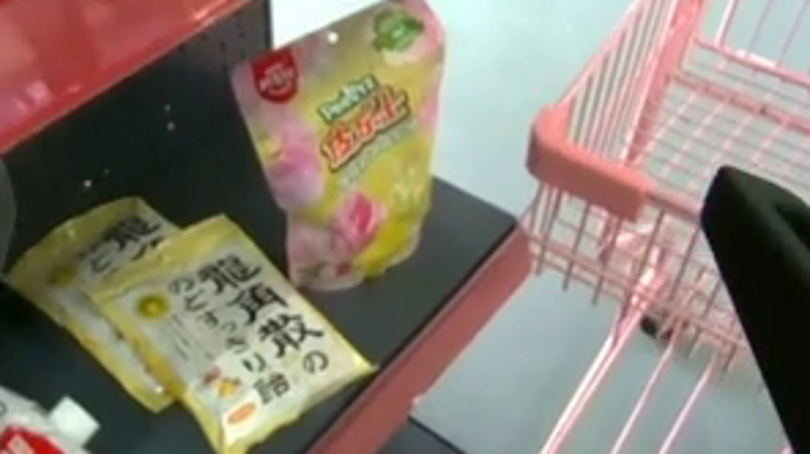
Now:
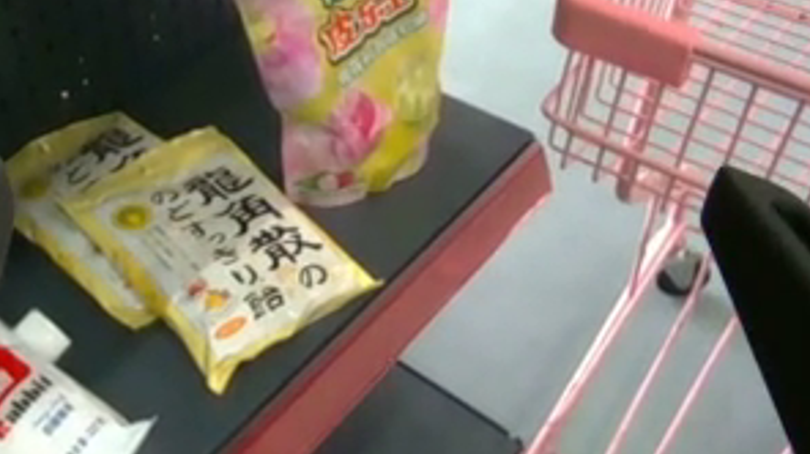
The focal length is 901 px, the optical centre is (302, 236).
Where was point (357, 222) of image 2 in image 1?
[354, 308]
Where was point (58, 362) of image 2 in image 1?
[88, 445]
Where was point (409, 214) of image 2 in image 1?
[401, 302]
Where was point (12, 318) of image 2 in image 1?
[47, 403]
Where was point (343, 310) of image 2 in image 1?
[342, 393]
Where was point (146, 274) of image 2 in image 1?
[165, 362]
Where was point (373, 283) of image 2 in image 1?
[369, 368]
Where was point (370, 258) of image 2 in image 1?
[366, 344]
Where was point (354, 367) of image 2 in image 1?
[352, 445]
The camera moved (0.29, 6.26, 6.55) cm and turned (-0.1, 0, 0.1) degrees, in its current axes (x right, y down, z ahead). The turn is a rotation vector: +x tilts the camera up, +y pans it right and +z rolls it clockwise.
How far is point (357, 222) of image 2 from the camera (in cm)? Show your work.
In image 1: (354, 308)
Lens distortion: small
Without the rotation = (354, 308) rotated by (0.1, 0, -0.1) degrees = (354, 306)
Disparity in y = 306 - 222 = 84 px
Pixels from centre = 306 - 236 = 70 px
Depth = (focal length · move down - pixels from centre · move ahead) / disparity = (901 · 6.26 - 70 · 6.55) / 84 = (5640.26 - 458.5) / 84 = 5181.76 / 84 = 61.7 cm
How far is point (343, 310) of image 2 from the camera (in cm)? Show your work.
In image 1: (342, 393)
Lens distortion: small
Without the rotation = (342, 393) rotated by (0.1, 0, -0.1) degrees = (342, 391)
Disparity in y = 391 - 310 = 81 px
Pixels from centre = 391 - 236 = 155 px
Depth = (focal length · move down - pixels from centre · move ahead) / disparity = (901 · 6.26 - 155 · 6.55) / 81 = (5640.26 - 1015.25) / 81 = 4625.01 / 81 = 57.1 cm
